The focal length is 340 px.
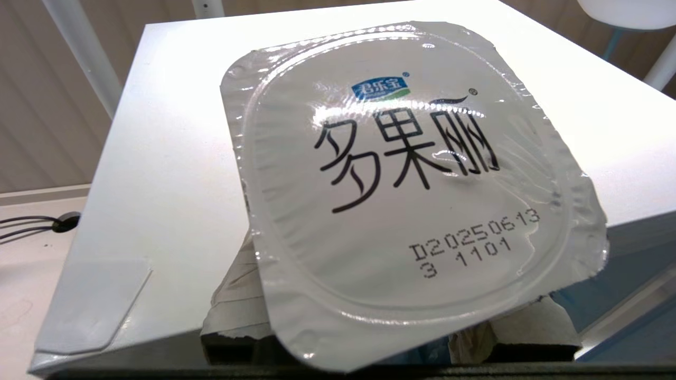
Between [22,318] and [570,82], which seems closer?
[570,82]

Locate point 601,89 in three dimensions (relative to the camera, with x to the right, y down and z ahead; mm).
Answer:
(210, -81, 270)

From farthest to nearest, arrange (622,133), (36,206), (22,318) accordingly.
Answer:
(36,206), (22,318), (622,133)

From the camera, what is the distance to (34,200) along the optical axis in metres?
0.792

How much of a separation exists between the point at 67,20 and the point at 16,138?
47.0cm

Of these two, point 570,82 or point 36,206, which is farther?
point 36,206

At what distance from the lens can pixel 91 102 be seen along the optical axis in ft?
2.184

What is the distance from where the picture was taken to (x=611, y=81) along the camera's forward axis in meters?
0.279

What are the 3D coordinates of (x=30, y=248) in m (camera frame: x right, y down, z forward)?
(-0.650, 0.124, 0.724)

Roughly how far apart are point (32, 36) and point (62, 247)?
0.415m

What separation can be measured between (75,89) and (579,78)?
0.782 meters

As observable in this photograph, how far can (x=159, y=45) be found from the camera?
0.336 meters

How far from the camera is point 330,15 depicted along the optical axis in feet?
1.342

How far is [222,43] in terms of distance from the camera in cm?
34.2

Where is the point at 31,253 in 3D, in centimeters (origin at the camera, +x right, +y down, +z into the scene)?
(-64.3, 13.2, 71.7)

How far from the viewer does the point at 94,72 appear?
1.380ft

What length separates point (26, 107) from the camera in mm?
644

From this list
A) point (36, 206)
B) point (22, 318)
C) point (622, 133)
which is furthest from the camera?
point (36, 206)

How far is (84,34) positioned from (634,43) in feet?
3.344

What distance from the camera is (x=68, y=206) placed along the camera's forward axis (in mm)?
799

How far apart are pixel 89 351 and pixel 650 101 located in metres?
0.382

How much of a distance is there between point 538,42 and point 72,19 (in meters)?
0.492
